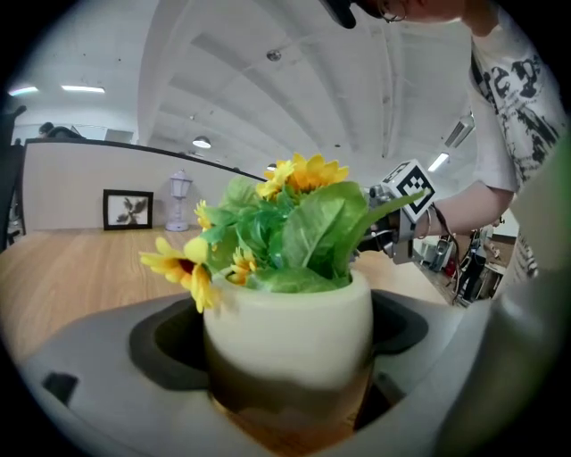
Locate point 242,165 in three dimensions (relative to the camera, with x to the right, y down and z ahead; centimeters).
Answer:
(-215.3, -299.0, 606.1)

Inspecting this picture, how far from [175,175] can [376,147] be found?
218.70 inches

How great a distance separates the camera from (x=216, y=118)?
11.137 ft

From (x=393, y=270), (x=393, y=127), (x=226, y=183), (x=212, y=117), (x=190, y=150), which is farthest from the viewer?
(x=190, y=150)

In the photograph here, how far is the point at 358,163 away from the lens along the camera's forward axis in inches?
184.23

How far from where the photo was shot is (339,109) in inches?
105.59

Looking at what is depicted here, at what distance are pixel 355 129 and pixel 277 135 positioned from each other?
2799mm

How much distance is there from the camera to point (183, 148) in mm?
4469

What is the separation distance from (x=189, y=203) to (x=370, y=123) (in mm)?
4517

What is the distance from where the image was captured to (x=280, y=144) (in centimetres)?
516.9

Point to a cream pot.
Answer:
(287,326)

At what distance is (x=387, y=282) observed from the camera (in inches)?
11.05

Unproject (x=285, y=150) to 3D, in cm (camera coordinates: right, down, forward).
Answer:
(-5.9, -350.0, 567.1)

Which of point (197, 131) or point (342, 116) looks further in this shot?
point (197, 131)

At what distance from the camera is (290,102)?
110.33 inches

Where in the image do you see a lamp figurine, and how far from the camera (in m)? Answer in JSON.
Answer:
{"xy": [178, 197], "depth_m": 0.350}

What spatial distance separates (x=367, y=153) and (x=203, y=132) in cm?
628.5

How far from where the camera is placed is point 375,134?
3.16m

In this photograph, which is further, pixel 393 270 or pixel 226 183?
pixel 226 183
